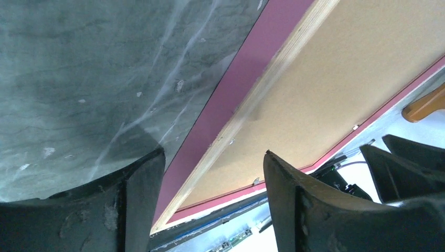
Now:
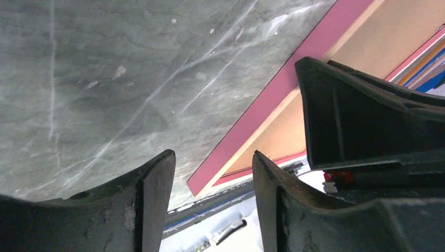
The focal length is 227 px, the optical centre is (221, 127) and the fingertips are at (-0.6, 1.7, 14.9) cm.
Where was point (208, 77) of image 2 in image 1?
[162, 128]
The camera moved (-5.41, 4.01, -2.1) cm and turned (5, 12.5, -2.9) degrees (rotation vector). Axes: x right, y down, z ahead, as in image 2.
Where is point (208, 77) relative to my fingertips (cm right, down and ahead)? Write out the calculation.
Same point in image 1: (162, 128)
Lens distortion: small
Corrected for the turn = (162, 128) rotated by (-5, -12.5, 2.9) degrees = (104, 144)
Disparity in x = 104 - 208 = -104 px
Pixels from centre = 104 - 221 = -117 px
Depth = (focal length * move right - pixels from centre * move ahead) / disparity = (227 * (-5.41) - (-117) * (-2.1)) / (-104) = (-1228.07 - 245.7) / (-104) = -1473.77 / (-104) = 14.2 cm
Right of the camera = (x - centre x) * depth / focal length = (208 - 221) * 14.2 / 227 = -0.8 cm
Down from the camera = (y - centre y) * depth / focal length = (77 - 127) * 14.2 / 227 = -3.1 cm
Offset = (right, down, depth) - fingertips = (-0.8, -3.1, 14.2) - (-0.6, 1.7, 14.9) = (-0.2, -4.8, -0.7) cm
Between the fingers? no
